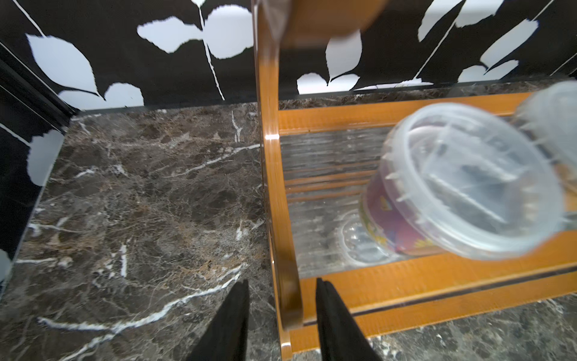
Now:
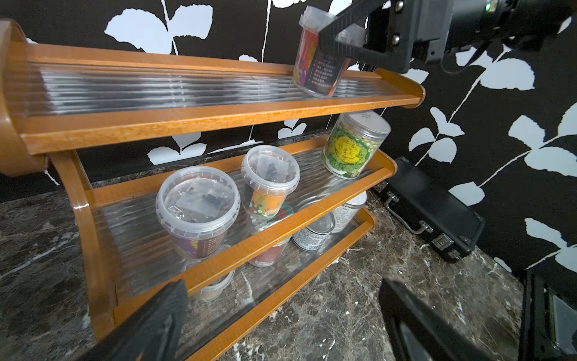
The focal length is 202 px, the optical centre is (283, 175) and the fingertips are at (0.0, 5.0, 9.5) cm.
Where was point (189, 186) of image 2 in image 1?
[436, 139]
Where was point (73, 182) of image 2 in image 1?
[271, 96]
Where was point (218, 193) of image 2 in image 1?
[493, 168]
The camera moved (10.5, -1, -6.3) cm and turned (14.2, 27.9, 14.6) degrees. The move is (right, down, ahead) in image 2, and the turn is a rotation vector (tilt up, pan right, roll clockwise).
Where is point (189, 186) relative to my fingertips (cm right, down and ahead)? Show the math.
In image 1: (436, 139)
Lens distortion: small
Without the rotation = (436, 139) rotated by (-14.2, -27.9, -14.6) degrees = (310, 173)
Disparity in x = 310 - 189 = 121 px
Pixels from centre = 310 - 283 = 27 px
Depth = (focal length · move right - pixels from centre · move ahead) / disparity = (202 · 10.5 - 27 · (-6.3)) / 121 = (2121 - (-170.1)) / 121 = 2291.1 / 121 = 18.9 cm
Right of the camera = (x - centre x) · depth / focal length = (189 - 283) · 18.9 / 202 = -8.8 cm
Down from the camera = (y - centre y) · depth / focal length = (186 - 175) · 18.9 / 202 = 1.0 cm
Offset = (right, down, depth) - fingertips = (-8.8, 1.0, 18.9) - (0.0, 5.0, 9.5) = (-8.8, -4.0, 9.4) cm
Between the fingers? no
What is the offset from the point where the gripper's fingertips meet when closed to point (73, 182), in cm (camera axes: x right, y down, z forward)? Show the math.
In image 1: (271, 96)
Lens distortion: small
Without the rotation = (271, 96) rotated by (-14.2, -27.9, -14.6) degrees = (149, 161)
Disparity in x = 149 - 73 = 76 px
Pixels from centre = 149 - 283 = -134 px
Depth = (focal length · move right - pixels from centre · move ahead) / disparity = (202 · 10.5 - (-134) · (-6.3)) / 76 = (2121 - 844.2) / 76 = 1276.8 / 76 = 16.8 cm
Right of the camera = (x - centre x) · depth / focal length = (73 - 283) · 16.8 / 202 = -17.5 cm
Down from the camera = (y - centre y) · depth / focal length = (182 - 175) · 16.8 / 202 = 0.6 cm
Offset = (right, down, depth) - fingertips = (-17.5, 0.6, 16.8) - (0.0, 5.0, 9.5) = (-17.5, -4.4, 7.3) cm
Between the fingers? no
